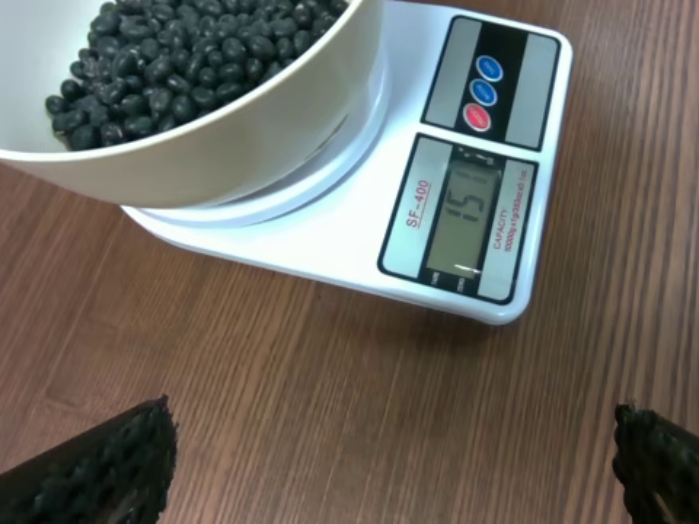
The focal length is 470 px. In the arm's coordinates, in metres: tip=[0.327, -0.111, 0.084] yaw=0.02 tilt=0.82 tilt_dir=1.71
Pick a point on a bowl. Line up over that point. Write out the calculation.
Bowl: pixel (12, 42)
Spot straight below the gripper: (436, 435)
Gap right in the image ≈ -0.165 m
Gap up in the image ≈ 0.147 m
Image right, in the arm's axes = (cos(yaw), sin(yaw)) = (cos(0.02), sin(0.02)) = (1.000, 0.020)
Image up, in the arm's axes = (-sin(yaw), cos(yaw)) = (-0.020, 1.000)
Move = gap right * image right + gap up * image up = -0.165 * (1.000, 0.020) + 0.147 * (-0.020, 1.000) = (-0.168, 0.144) m
Target = tip + move = (0.327, -0.111) + (-0.168, 0.144) = (0.159, 0.033) m
Distance to move = sqrt((-0.168)^2 + 0.144^2) = 0.221 m
Lined up before moving (within 0.02 m)? 0.221 >= 0.02, so no
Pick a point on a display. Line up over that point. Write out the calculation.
Display: pixel (457, 240)
Spot straight below the gripper: (436, 435)
Gap right in the image ≈ 0.012 m
Gap up in the image ≈ 0.076 m
Image right, in the arm's axes = (cos(yaw), sin(yaw)) = (cos(0.02), sin(0.02)) = (1.000, 0.020)
Image up, in the arm's axes = (-sin(yaw), cos(yaw)) = (-0.020, 1.000)
Move = gap right * image right + gap up * image up = 0.012 * (1.000, 0.020) + 0.076 * (-0.020, 1.000) = (0.010, 0.076) m
Target = tip + move = (0.327, -0.111) + (0.010, 0.076) = (0.337, -0.035) m
Distance to move = sqrt(0.010^2 + 0.076^2) = 0.077 m
Lined up before moving (within 0.02 m)? 0.077 >= 0.02, so no
